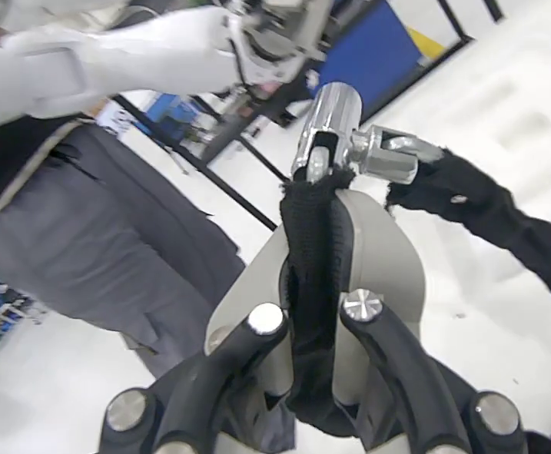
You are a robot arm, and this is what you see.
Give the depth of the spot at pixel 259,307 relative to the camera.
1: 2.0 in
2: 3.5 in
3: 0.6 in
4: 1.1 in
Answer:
2
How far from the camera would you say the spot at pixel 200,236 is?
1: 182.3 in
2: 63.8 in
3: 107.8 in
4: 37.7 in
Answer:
4
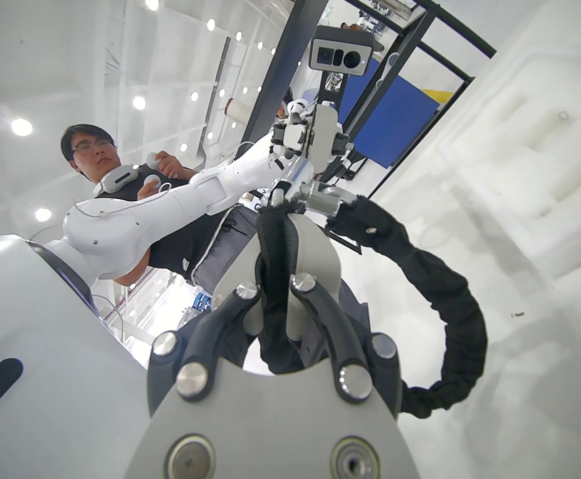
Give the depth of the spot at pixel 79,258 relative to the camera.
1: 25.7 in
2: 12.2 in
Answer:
2
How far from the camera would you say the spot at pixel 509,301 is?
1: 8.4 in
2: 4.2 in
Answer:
1
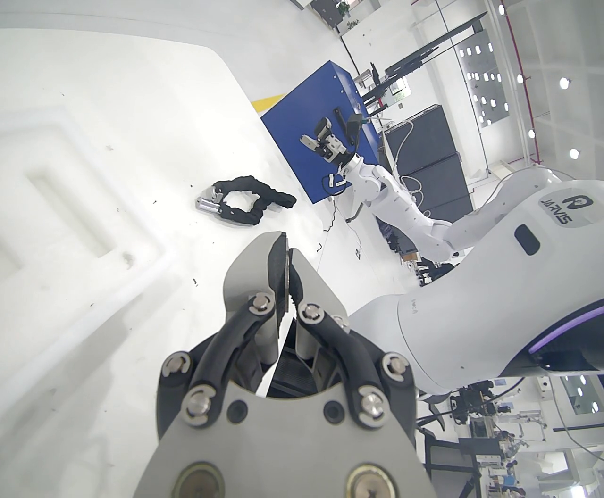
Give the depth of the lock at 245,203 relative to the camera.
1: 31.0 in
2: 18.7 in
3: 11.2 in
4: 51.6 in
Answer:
2
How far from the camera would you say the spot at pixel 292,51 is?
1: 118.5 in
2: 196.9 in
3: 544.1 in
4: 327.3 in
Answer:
1
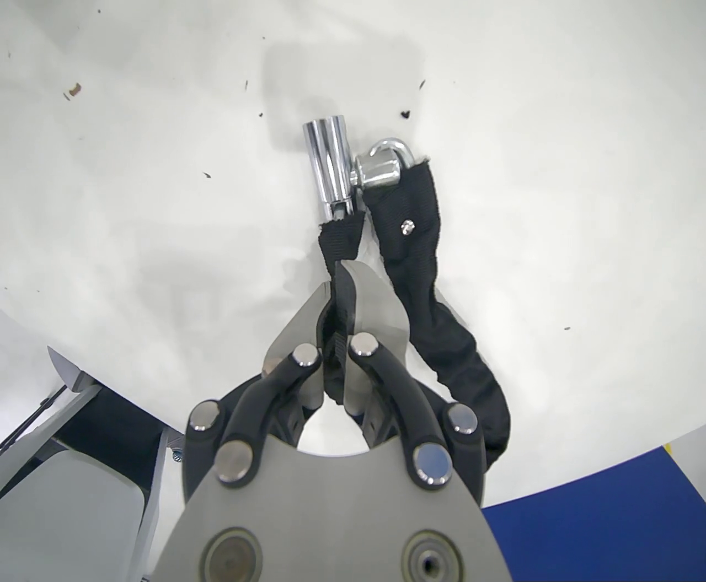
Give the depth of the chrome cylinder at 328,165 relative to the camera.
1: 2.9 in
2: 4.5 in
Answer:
2
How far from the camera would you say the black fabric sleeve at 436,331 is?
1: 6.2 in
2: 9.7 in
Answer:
1
